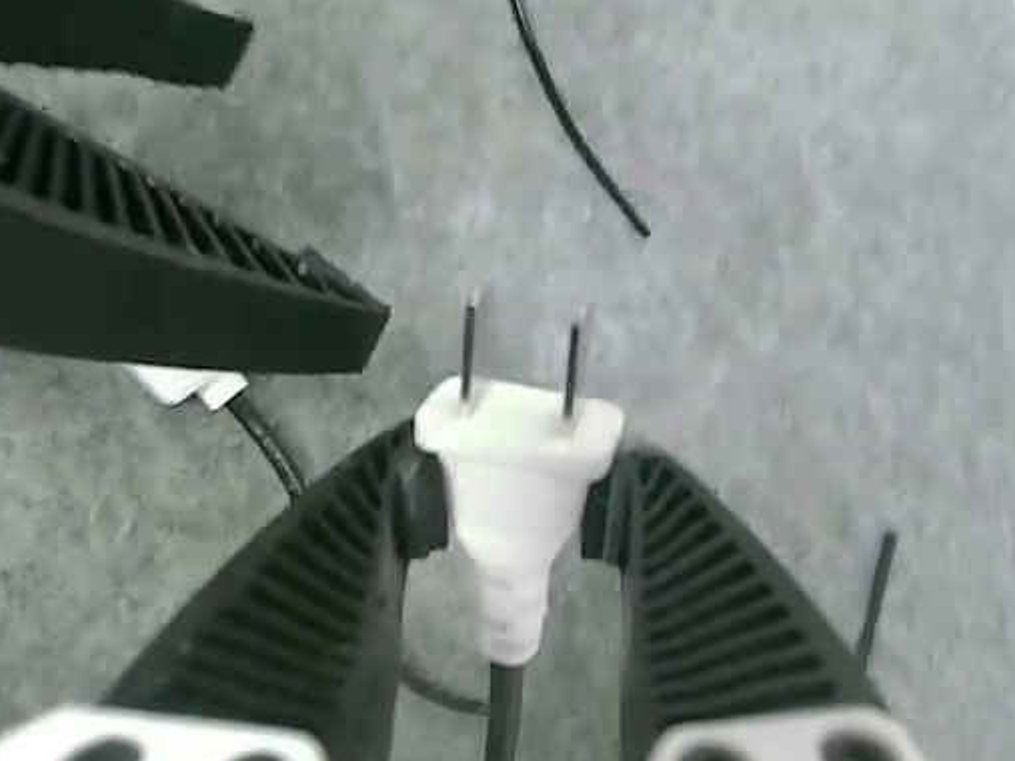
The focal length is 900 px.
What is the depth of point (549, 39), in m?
0.316
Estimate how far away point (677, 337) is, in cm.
32.1
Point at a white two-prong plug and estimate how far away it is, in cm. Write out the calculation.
Position in the image: (521, 451)
Endpoints: (420, 448), (581, 511)
Size in the image = sqrt((581 - 420)^2 + (511 - 448)^2) = 173 px
Physical size: about 2.1 cm
Distance = focal length * physical size / size in the image = 900 * 2.1 / 173 = 10.9 cm
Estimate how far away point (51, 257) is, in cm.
9.0
